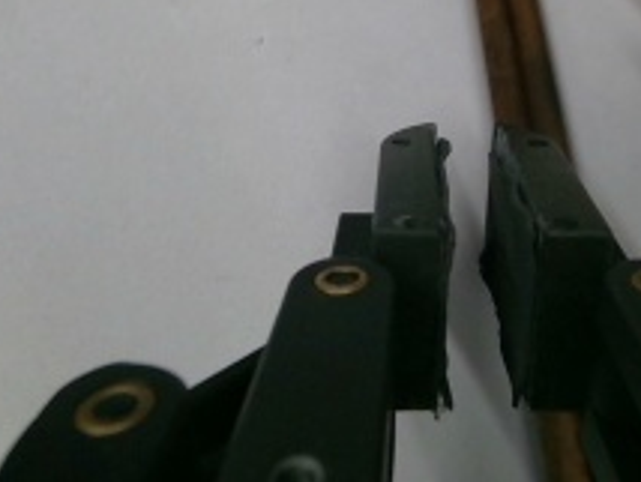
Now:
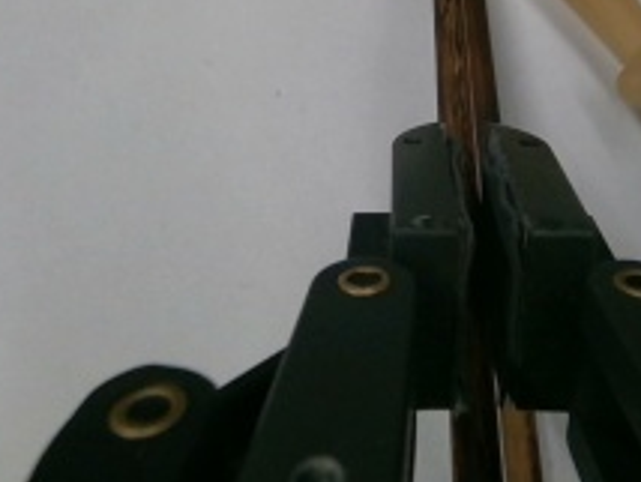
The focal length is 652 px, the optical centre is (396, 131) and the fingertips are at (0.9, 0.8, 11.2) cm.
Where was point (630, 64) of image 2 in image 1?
out of view
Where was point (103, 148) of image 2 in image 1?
[45, 106]
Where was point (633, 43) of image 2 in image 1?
out of view
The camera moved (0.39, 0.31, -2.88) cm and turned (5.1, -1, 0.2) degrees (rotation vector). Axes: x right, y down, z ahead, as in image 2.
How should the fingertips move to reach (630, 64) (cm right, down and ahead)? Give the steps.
Same point in image 1: out of view, so can't triangulate
Depth ~ 15.1 cm
Right of the camera = (x - centre x) * depth / focal length = (630 - 396) * 15.1 / 652 = 5.4 cm
Down from the camera = (y - centre y) * depth / focal length = (64 - 131) * 15.1 / 652 = -1.6 cm
Offset = (right, down, depth) - fingertips = (5.4, -1.6, 15.1) - (0.9, 0.8, 11.2) = (4.5, -2.4, 3.9) cm
Would the fingertips close on that exact spot? no
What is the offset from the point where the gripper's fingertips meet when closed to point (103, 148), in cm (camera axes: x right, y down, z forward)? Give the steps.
Same point in image 1: (45, 106)
Lens distortion: small
Corrected for the turn = (45, 106) rotated by (-5.1, 1, -0.2) degrees = (59, 165)
Disparity in x = 59 - 103 = -44 px
Pixels from centre = 59 - 396 = -337 px
Depth = (focal length * move right - pixels from centre * move ahead) / disparity = (652 * 0.39 - (-337) * (-2.88)) / (-44) = (254.28 - 970.56) / (-44) = -716.28 / (-44) = 16.3 cm
Right of the camera = (x - centre x) * depth / focal length = (103 - 396) * 16.3 / 652 = -7.3 cm
Down from the camera = (y - centre y) * depth / focal length = (148 - 131) * 16.3 / 652 = 0.4 cm
Offset = (right, down, depth) - fingertips = (-7.3, 0.4, 16.3) - (0.9, 0.8, 11.2) = (-8.2, -0.4, 5.1) cm
Would the fingertips close on that exact spot? no
